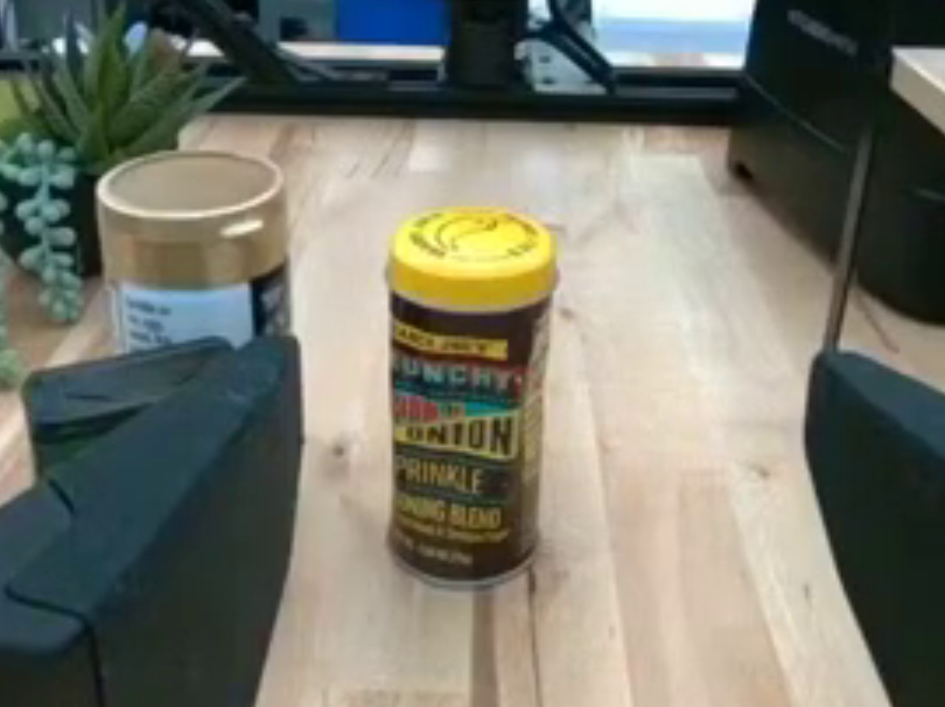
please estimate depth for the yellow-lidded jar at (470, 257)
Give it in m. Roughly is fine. About 0.32 metres
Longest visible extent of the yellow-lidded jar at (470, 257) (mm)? About 115 millimetres
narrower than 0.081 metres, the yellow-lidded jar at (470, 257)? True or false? True
